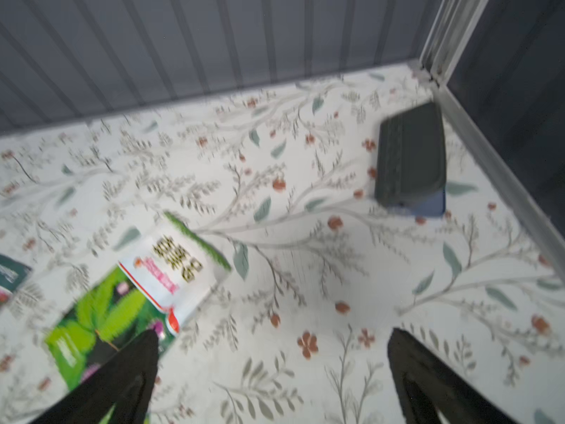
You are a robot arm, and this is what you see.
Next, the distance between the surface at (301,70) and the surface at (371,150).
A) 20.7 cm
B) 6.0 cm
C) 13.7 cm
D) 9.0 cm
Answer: A
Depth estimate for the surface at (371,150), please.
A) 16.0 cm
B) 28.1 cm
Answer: B
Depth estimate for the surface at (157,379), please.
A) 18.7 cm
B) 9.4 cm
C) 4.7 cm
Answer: A
